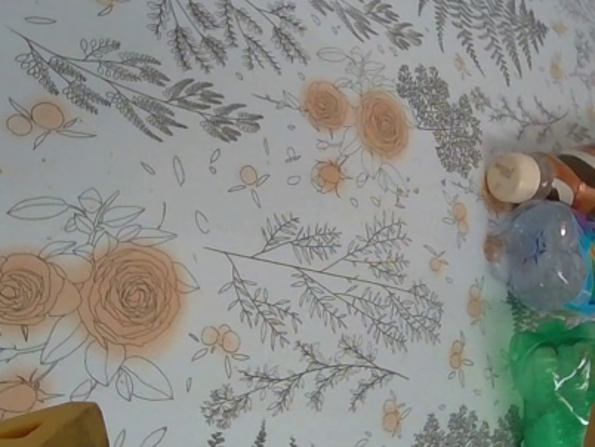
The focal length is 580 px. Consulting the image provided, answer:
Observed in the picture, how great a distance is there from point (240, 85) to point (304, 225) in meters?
0.076

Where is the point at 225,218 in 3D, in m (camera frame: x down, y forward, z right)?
(-0.002, 0.269, -0.032)

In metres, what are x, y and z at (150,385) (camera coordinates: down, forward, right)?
(0.065, 0.240, -0.059)

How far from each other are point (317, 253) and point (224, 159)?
0.067 metres

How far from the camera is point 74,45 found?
240 millimetres

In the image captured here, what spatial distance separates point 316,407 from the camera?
0.283 m

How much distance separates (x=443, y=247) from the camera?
352 mm

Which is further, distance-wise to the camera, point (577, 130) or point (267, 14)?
point (577, 130)

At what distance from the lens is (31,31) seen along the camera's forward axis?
0.232m

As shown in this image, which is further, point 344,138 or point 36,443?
point 344,138

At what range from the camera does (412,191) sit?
34.3cm

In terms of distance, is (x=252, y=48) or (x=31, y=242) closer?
(x=31, y=242)

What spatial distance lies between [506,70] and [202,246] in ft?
0.922

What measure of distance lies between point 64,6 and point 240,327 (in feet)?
0.506

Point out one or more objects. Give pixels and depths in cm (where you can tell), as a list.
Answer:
- brown bottle [592, 178]: 37.9 cm
- clear crushed bottle [572, 258]

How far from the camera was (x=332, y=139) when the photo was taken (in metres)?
0.313

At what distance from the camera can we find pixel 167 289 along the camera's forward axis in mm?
249

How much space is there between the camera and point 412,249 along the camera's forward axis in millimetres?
336
